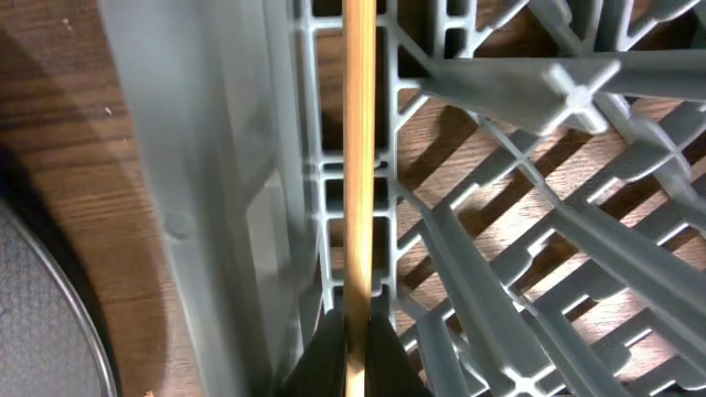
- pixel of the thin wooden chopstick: (x=359, y=165)
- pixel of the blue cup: Not in the image
